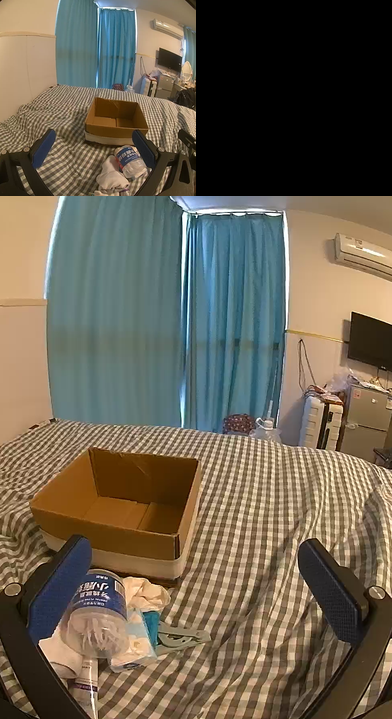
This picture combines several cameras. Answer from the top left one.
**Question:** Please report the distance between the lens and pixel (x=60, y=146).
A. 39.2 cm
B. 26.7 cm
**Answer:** B

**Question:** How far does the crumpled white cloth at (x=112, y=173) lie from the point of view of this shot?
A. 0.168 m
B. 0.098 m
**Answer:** A

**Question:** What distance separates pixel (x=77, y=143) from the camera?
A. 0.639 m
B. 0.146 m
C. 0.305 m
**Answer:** C

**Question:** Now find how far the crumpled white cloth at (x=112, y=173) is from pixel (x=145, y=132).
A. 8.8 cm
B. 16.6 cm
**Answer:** B

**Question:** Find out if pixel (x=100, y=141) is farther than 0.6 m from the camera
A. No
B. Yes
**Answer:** A

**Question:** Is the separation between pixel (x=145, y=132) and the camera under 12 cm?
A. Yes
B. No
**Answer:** B

